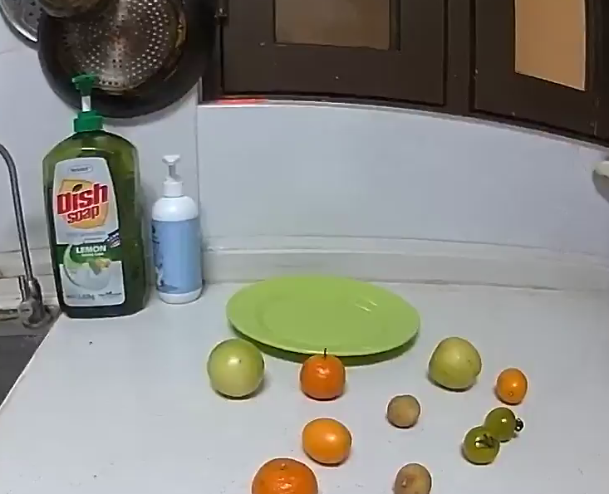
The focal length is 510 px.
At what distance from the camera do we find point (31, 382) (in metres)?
0.433

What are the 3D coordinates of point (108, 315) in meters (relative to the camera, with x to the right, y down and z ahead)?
(-0.236, 0.077, 0.582)

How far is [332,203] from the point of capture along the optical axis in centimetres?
72.0

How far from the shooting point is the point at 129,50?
22.73 inches

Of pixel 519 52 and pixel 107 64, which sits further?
pixel 519 52

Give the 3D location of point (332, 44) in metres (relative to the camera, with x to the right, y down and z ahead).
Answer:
(0.050, -0.313, 0.740)

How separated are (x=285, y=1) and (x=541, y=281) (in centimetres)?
58.5

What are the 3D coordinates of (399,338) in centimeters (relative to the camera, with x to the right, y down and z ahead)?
(10.0, 9.3, 52.6)

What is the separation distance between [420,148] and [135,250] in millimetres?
414

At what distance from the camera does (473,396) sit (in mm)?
454

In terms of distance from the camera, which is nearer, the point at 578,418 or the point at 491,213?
the point at 578,418

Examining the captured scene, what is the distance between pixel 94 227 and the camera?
1.798 feet

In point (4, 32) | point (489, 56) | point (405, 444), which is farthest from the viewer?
point (489, 56)

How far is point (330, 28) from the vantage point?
73.4cm

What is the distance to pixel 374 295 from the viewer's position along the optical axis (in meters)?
0.645

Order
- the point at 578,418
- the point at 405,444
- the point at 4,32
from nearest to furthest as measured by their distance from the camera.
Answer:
the point at 405,444
the point at 578,418
the point at 4,32

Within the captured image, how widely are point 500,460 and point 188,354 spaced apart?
1.043 feet

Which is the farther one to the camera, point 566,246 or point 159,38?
point 566,246

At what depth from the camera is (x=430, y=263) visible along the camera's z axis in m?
0.749

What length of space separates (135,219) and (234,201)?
0.528ft

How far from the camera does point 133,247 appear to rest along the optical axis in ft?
1.903

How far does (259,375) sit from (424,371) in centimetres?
17.4

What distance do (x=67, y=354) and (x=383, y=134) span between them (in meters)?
0.497
